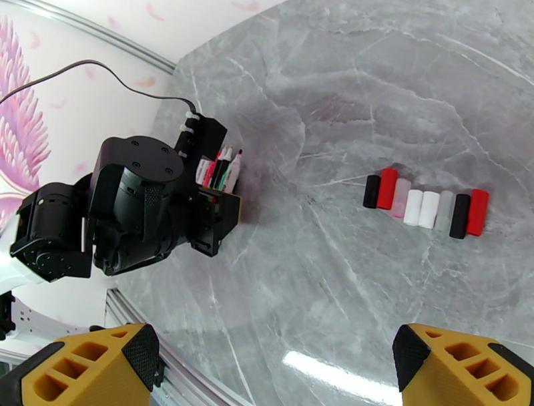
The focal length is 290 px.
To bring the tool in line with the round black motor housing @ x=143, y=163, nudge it left.
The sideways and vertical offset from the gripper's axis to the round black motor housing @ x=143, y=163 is 0.099 m to the left and 0.024 m up.
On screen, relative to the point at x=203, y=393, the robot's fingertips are higher.
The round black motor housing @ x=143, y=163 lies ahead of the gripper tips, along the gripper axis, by 0.127 m.
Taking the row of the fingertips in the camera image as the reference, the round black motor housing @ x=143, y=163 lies above it.
